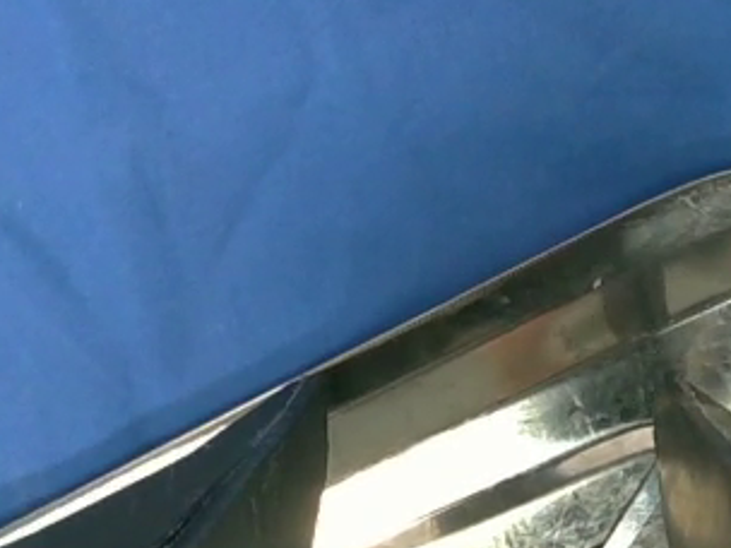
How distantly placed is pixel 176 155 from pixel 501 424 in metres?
0.07

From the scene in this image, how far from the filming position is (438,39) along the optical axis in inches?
5.44

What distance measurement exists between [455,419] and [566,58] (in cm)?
6.0

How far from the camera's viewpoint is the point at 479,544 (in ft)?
0.53

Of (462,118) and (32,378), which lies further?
(32,378)

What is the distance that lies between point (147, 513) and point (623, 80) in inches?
3.39

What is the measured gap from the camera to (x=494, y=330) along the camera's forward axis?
0.15 metres

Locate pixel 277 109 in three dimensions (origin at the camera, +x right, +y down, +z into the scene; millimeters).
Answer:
(-13, -25, 148)

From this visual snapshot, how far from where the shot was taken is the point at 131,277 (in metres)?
0.16

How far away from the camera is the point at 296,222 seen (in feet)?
0.50

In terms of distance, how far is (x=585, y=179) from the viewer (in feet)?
0.45

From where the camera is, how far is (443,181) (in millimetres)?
144

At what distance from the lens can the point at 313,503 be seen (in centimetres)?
14.0

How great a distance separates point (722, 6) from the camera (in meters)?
0.13

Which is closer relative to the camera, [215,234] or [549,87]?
[549,87]

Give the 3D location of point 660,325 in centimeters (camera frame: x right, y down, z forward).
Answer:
(4.5, 0.8, 14.1)

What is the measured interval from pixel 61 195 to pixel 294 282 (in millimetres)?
41

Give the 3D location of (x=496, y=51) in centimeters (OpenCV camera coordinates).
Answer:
(1.9, -3.2, 13.6)

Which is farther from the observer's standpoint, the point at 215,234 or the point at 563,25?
the point at 215,234

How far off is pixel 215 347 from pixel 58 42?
54 mm

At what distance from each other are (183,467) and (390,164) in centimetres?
5.8
